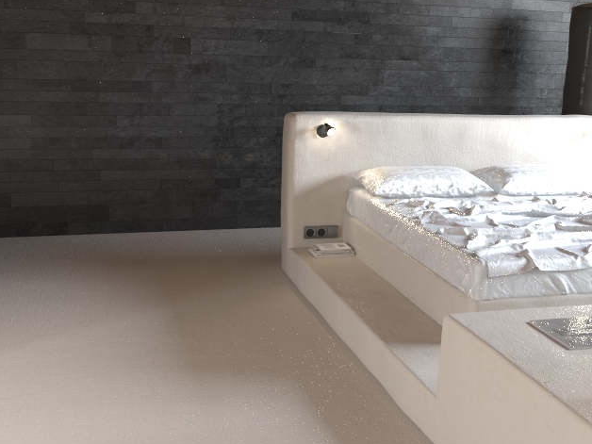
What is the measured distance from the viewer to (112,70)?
6564mm

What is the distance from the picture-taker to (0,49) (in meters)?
6.31

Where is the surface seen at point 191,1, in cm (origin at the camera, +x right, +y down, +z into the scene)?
(-81, -172, 662)

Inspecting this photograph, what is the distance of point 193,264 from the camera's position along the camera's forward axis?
19.8ft

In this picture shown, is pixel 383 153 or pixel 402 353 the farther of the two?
pixel 383 153

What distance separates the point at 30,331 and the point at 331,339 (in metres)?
1.65

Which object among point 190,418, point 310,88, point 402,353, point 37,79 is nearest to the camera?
point 190,418

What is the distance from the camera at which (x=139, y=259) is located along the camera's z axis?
6.10 meters

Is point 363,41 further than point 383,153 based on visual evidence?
Yes

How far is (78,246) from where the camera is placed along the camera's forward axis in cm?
641

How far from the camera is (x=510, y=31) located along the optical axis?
7.44 metres

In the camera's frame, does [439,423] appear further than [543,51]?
No

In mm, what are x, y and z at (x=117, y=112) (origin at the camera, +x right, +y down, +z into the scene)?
(-1397, -854, 6641)

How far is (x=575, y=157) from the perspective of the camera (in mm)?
6168

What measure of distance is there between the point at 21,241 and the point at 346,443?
391cm

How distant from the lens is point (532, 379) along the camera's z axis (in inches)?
106

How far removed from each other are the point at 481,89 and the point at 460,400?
15.7 feet

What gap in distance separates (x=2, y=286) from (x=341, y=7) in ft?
11.5

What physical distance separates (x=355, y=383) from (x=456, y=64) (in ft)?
13.5

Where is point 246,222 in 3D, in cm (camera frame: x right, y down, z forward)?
(-42, 1, 714)

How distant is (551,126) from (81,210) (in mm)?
3686

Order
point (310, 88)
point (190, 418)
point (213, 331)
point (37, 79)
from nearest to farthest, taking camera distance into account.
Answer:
point (190, 418), point (213, 331), point (37, 79), point (310, 88)

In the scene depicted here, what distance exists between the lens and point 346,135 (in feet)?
18.6
